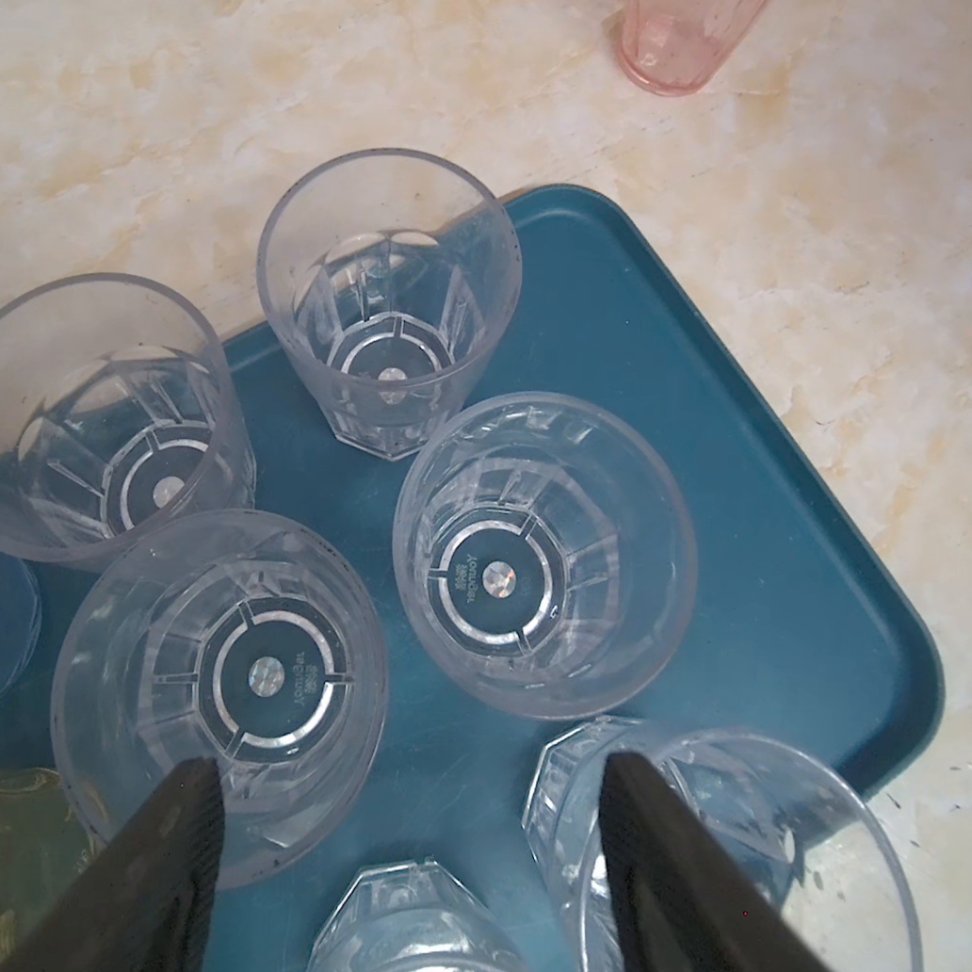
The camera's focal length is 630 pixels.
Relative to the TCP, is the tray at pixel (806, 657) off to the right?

Yes

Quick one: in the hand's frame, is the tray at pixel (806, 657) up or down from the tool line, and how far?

102 millimeters down

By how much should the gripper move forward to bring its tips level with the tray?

About 127 millimeters

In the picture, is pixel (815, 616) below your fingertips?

No

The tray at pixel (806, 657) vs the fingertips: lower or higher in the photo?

Higher

